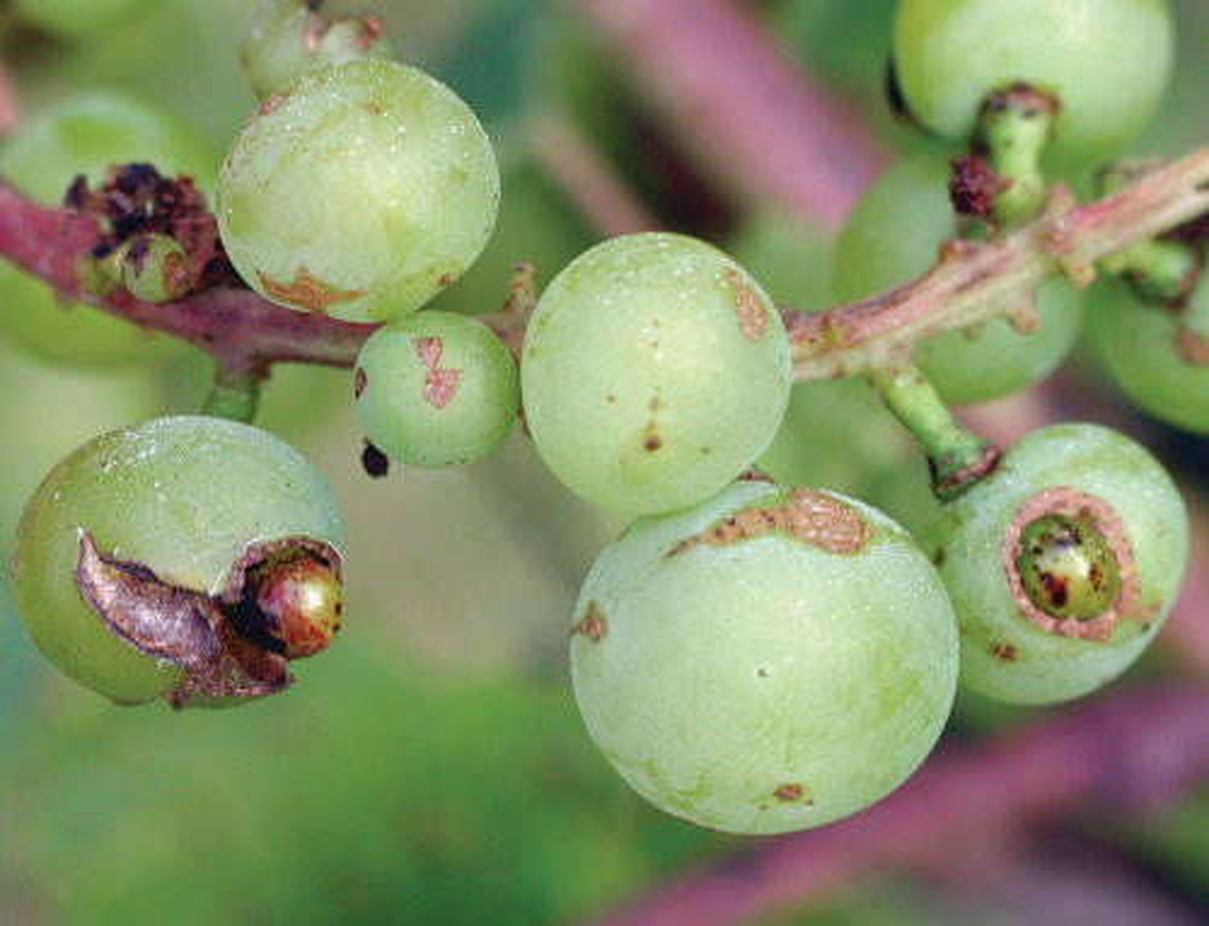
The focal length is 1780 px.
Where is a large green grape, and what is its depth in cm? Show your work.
Location: (765, 656)
Opposite edges: (571, 661), (953, 651)
Size in pixels = sqrt((953 - 571)**2 + (661 - 651)**2) = 382 px
Physical size ~ 1.5 cm
Depth = focal length * physical size / size in pixels = 1780 * 1.5 / 382 = 7.0 cm
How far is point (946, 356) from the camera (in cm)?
8.6
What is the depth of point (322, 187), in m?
0.065
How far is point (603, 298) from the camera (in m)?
0.065
